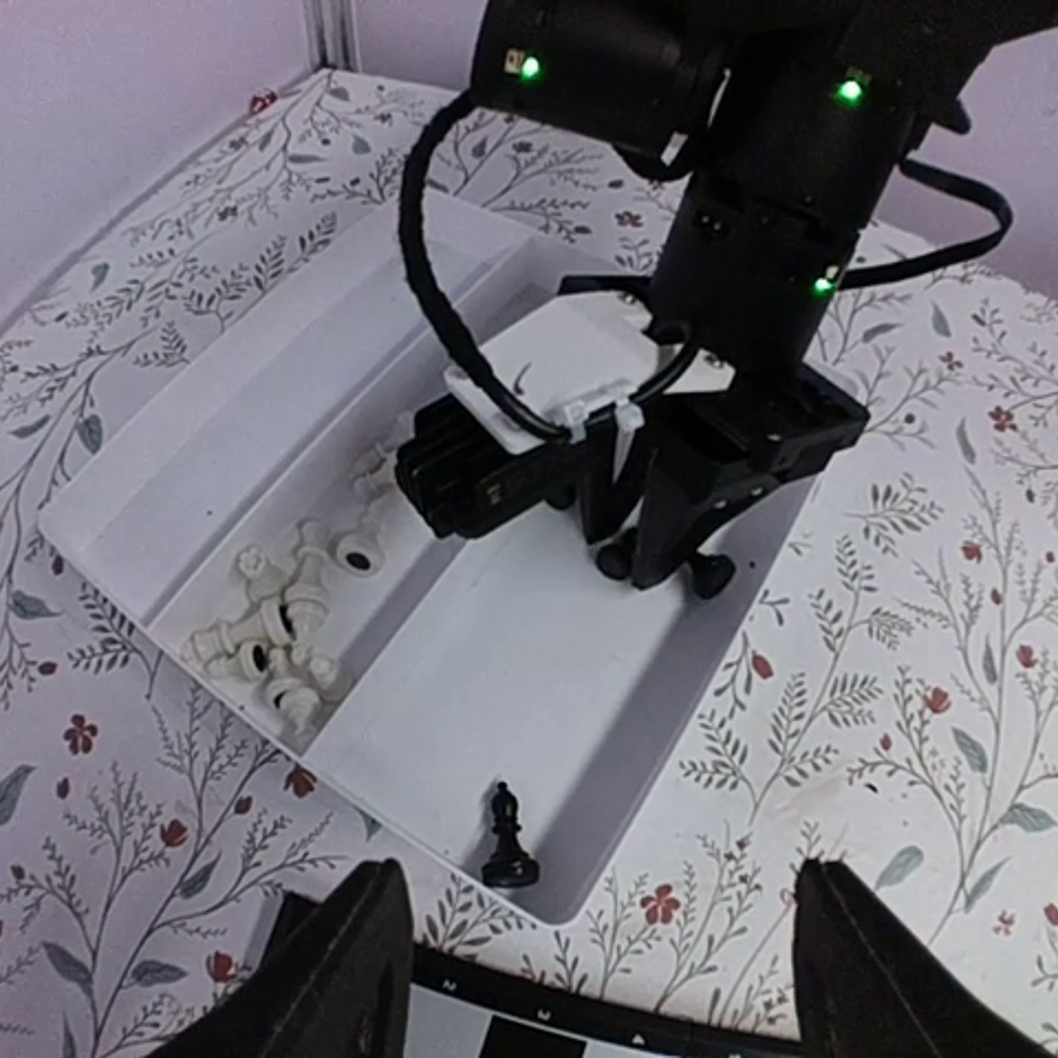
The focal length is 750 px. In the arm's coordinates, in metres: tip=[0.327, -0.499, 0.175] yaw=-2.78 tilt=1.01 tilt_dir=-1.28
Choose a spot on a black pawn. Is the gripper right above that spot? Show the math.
Black pawn: pixel (510, 869)
Going straight down, the gripper lands at: (559, 923)
Gap right in the image: about -0.016 m
Gap up in the image: about 0.018 m
Image right, in the arm's axes = (cos(yaw), sin(yaw)) = (cos(-2.78), sin(-2.78)) = (-0.935, -0.354)
Image up, in the arm's axes = (-sin(yaw), cos(yaw)) = (0.354, -0.935)
Move = gap right * image right + gap up * image up = -0.016 * (-0.935, -0.354) + 0.018 * (0.354, -0.935) = (0.021, -0.011) m
Target = tip + move = (0.327, -0.499) + (0.021, -0.011) = (0.348, -0.510) m
Length of the move = sqrt(0.021^2 + (-0.011)^2) = 0.024 m
Lined up (within 0.02 m)? 0.024 >= 0.02, so no
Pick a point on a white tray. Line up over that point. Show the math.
White tray: pixel (501, 662)
Going straight down, the gripper lands at: (559, 923)
Gap right in the image: about -0.022 m
Gap up in the image: about 0.097 m
Image right, in the arm's axes = (cos(yaw), sin(yaw)) = (cos(-2.78), sin(-2.78)) = (-0.935, -0.354)
Image up, in the arm's axes = (-sin(yaw), cos(yaw)) = (0.354, -0.935)
Move = gap right * image right + gap up * image up = -0.022 * (-0.935, -0.354) + 0.097 * (0.354, -0.935) = (0.055, -0.083) m
Target = tip + move = (0.327, -0.499) + (0.055, -0.083) = (0.382, -0.582) m
Length of the move = sqrt(0.055^2 + (-0.083)^2) = 0.100 m
Lined up to begin with (within 0.02 m)? 0.100 >= 0.02, so no
